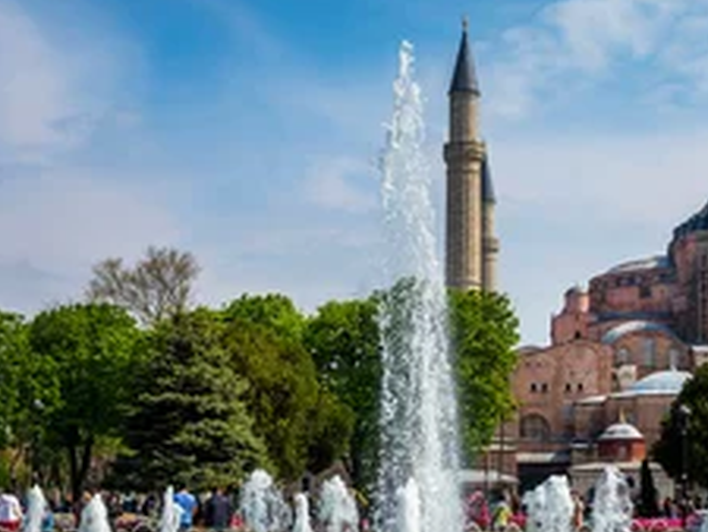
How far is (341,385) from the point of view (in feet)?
140

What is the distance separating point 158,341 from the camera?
104ft

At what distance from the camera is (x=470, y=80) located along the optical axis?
191 ft

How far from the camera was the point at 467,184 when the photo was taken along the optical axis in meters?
57.4

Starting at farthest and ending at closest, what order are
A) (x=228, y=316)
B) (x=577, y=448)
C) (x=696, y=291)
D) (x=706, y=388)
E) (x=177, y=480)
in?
(x=696, y=291), (x=577, y=448), (x=228, y=316), (x=706, y=388), (x=177, y=480)

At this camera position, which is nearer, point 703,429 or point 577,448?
point 703,429

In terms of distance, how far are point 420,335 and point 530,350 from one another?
4231 centimetres

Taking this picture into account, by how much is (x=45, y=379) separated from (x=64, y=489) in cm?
1355

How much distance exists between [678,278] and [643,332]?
6.95 meters

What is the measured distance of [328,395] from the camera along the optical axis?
39455mm

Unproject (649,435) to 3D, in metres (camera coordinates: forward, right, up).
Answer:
(55.94, 11.16, -6.43)

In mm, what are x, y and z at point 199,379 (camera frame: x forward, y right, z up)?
(30530, -3043, -2258)

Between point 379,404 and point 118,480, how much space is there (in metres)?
12.4

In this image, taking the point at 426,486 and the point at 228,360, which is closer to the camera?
the point at 426,486

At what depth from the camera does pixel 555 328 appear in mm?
76084

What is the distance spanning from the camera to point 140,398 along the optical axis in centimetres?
3063

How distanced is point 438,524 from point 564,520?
1585 mm

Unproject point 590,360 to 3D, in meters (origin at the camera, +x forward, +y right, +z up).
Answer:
(61.21, 9.72, -3.90)

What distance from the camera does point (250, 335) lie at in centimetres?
3574

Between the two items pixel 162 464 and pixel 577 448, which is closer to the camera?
pixel 162 464

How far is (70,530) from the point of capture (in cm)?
2992

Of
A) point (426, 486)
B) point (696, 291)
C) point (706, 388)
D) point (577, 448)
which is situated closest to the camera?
point (426, 486)

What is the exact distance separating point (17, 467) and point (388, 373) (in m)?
16.3
